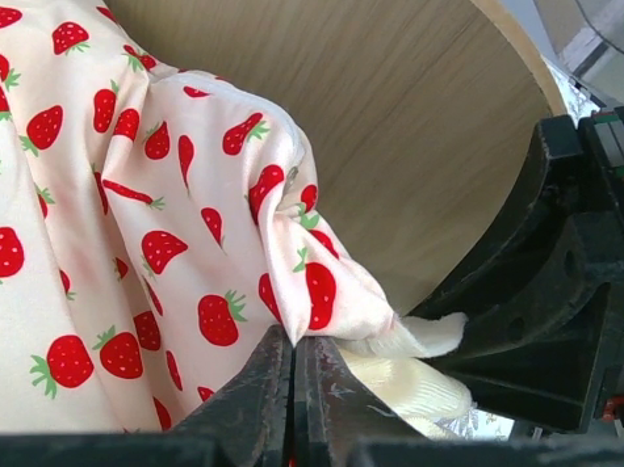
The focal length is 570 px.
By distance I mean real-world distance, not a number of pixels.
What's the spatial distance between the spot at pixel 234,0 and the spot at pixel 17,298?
~0.164 m
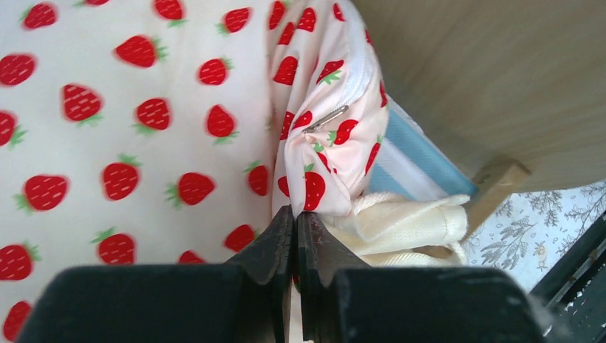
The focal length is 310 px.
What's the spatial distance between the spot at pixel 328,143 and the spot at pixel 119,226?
~0.106 m
